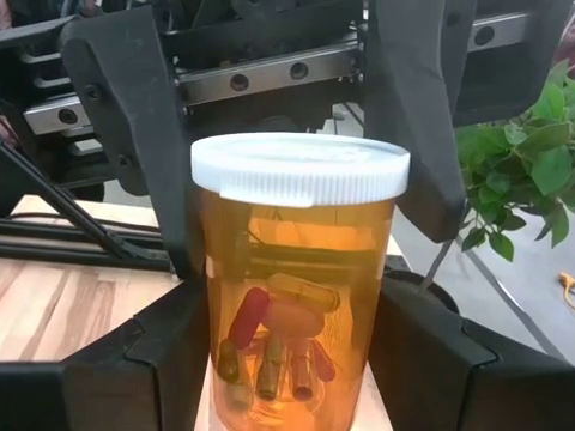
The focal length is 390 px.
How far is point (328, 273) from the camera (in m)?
0.074
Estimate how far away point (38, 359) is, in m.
0.480
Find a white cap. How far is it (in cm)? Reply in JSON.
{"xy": [283, 169], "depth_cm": 6.5}
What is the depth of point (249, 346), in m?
0.080
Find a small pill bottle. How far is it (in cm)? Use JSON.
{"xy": [301, 189], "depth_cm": 6.6}
